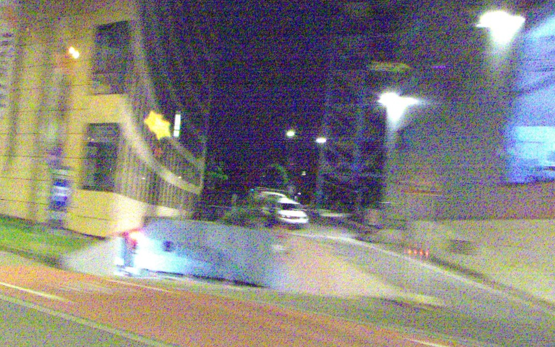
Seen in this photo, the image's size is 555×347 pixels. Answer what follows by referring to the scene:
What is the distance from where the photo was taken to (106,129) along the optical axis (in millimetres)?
19887

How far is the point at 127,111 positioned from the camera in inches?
713

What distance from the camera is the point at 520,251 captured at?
2120 cm

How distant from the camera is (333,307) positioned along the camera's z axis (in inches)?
345

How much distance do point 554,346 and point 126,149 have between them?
15.6 meters

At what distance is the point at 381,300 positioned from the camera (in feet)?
35.4

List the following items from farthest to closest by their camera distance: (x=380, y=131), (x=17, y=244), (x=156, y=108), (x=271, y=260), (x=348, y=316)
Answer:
(x=380, y=131), (x=156, y=108), (x=271, y=260), (x=17, y=244), (x=348, y=316)

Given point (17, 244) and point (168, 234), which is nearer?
point (17, 244)

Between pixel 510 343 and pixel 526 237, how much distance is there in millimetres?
15335

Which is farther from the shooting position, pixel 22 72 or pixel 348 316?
pixel 22 72

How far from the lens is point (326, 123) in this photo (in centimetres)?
4250

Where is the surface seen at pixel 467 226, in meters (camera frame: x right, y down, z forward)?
(7.99, 2.22, 21.92)

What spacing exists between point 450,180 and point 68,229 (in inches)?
596

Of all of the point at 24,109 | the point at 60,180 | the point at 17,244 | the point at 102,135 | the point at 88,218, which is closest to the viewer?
the point at 17,244

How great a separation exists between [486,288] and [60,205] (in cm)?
1240

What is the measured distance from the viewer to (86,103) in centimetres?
1710

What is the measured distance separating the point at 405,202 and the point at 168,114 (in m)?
21.8

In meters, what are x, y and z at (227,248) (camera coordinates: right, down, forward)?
(-2.93, 4.16, 27.93)

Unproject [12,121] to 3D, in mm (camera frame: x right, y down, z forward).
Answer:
(-10654, -2063, 18733)

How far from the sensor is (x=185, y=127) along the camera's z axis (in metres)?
53.3

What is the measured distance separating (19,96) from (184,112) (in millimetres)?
32763

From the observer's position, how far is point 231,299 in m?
8.10

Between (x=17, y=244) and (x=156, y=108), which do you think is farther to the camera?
(x=156, y=108)
